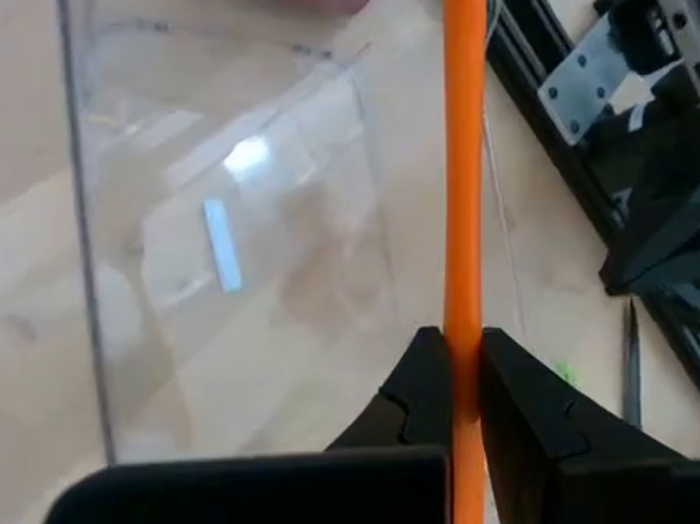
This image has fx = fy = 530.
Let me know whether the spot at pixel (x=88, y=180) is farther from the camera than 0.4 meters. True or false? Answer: False
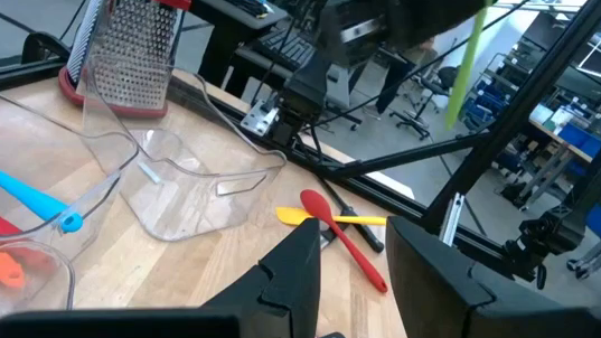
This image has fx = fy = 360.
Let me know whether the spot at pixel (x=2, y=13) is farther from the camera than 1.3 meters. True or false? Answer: True
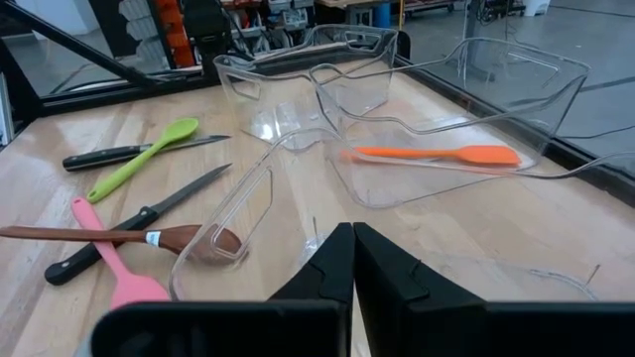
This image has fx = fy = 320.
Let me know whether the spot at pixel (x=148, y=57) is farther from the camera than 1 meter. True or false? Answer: True
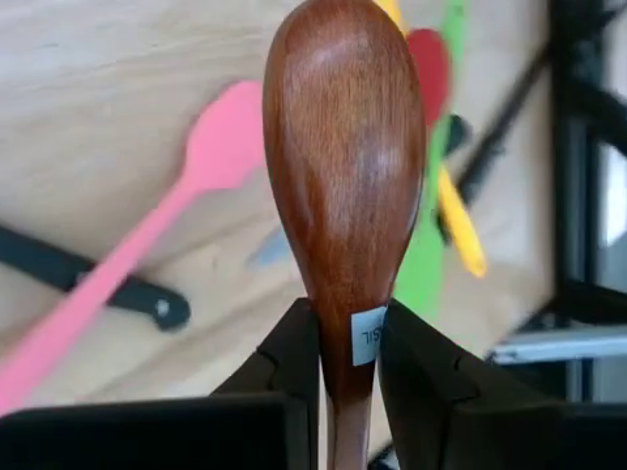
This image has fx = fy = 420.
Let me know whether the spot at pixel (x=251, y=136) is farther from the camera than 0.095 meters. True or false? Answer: True
